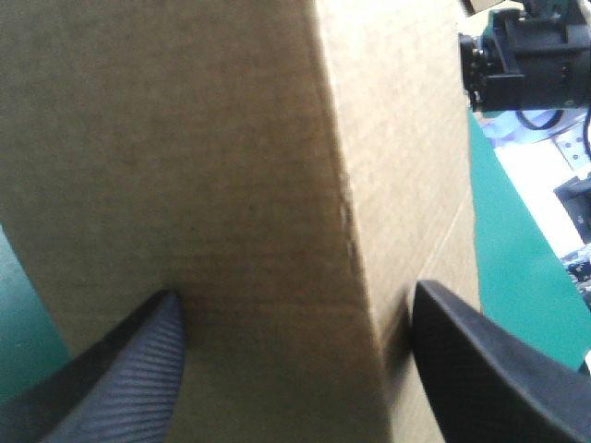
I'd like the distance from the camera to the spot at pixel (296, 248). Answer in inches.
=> Around 3.8 inches
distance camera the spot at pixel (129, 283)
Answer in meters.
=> Around 0.125 meters
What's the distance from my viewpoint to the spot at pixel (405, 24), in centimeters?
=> Around 12.9 centimeters
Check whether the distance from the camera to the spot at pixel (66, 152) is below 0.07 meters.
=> No
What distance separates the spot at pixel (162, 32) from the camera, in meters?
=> Around 0.091 meters
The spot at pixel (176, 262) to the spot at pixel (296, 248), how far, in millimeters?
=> Around 34 millimeters
